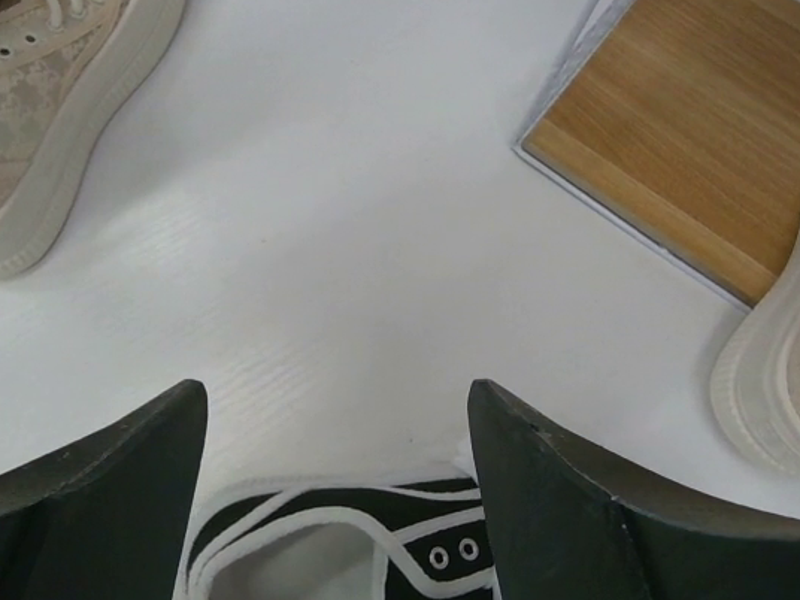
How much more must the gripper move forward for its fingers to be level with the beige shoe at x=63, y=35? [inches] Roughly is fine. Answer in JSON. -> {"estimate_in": 9}
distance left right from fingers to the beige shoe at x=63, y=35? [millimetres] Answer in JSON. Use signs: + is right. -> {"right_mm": -146}
